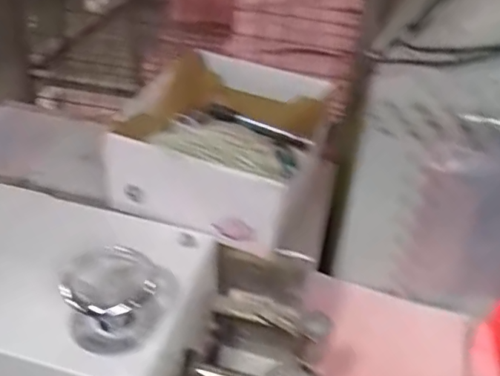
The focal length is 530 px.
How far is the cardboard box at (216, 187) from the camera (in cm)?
58.0
